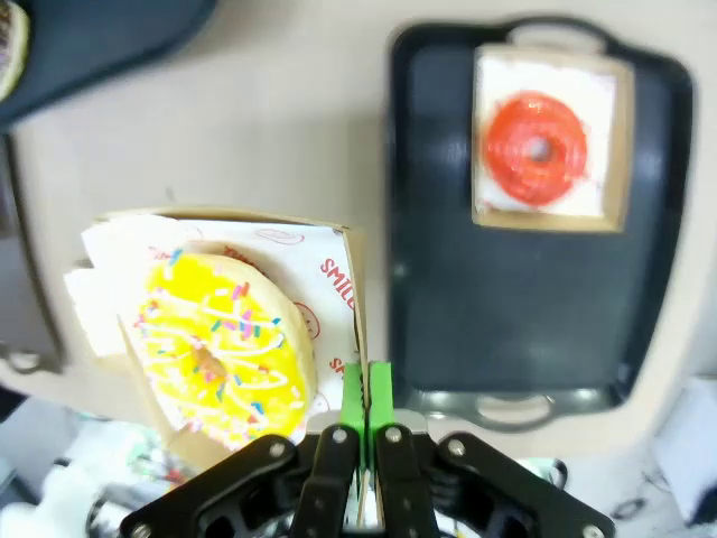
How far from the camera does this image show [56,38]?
0.310 meters

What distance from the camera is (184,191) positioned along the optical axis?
0.377 m

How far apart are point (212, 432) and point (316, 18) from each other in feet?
1.054

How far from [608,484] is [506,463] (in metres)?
2.281

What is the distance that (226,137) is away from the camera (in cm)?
35.0

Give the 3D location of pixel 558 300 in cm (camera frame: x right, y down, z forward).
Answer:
(20.0, 2.2, 37.3)

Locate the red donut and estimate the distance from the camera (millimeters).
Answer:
[536,146], 288 millimeters

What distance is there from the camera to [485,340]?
40.1cm

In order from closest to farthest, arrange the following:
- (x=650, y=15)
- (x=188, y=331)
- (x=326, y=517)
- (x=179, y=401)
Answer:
(x=326, y=517) < (x=188, y=331) < (x=179, y=401) < (x=650, y=15)

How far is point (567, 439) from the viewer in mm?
456

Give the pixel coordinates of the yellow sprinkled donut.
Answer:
[220, 359]

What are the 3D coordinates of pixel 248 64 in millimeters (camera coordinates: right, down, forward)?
(-99, -192, 319)

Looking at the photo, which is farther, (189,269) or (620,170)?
(620,170)

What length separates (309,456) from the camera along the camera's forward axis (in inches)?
3.92

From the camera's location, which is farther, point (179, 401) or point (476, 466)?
point (179, 401)

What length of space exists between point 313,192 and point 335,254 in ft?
0.791

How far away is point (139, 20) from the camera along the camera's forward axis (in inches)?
11.92

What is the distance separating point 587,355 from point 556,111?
0.879 feet

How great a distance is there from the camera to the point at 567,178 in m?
0.293
